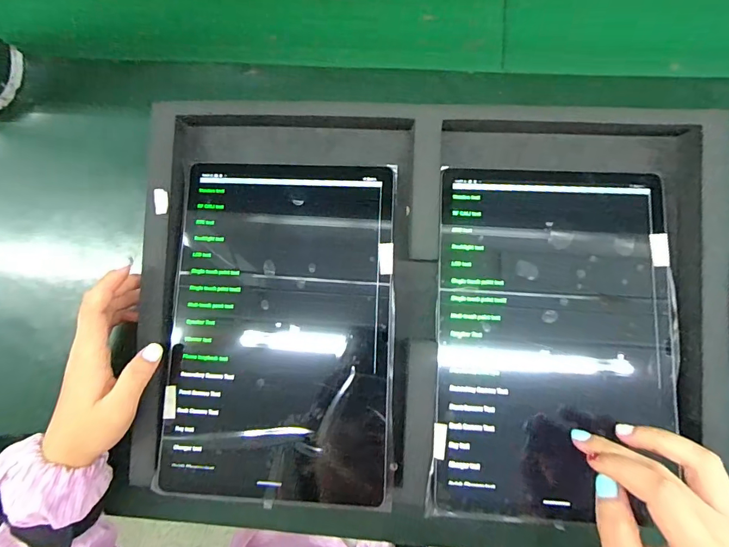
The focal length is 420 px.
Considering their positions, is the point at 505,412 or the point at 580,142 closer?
the point at 505,412

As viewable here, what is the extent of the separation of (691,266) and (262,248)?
32.2 centimetres

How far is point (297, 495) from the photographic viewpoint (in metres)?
0.308

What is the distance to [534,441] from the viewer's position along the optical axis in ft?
1.024

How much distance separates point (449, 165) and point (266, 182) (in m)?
0.147

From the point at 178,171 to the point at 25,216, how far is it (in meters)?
0.154

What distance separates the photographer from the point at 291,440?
0.311 m

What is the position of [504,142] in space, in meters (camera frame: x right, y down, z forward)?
(0.113, -0.107, 0.354)

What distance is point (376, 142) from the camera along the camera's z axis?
0.349 metres

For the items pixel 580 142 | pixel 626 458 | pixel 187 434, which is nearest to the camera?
pixel 626 458

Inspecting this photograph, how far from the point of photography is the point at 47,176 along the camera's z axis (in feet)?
1.174

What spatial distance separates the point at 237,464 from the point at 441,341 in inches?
6.90

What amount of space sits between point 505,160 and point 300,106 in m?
0.175

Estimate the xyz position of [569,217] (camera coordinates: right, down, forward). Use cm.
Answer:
(15.5, -4.2, 33.3)

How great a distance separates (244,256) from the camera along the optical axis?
33.0cm

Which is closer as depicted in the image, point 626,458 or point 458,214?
point 626,458

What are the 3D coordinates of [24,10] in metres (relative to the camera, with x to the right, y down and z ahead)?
(-0.304, -0.235, 0.359)

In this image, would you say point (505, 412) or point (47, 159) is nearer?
point (505, 412)

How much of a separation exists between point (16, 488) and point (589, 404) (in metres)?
0.407

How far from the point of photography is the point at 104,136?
0.367 metres

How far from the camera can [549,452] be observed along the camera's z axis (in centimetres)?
31.1

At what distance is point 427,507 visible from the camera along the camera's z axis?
0.305 m

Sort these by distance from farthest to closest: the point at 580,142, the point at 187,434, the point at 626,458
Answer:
the point at 580,142 > the point at 187,434 > the point at 626,458
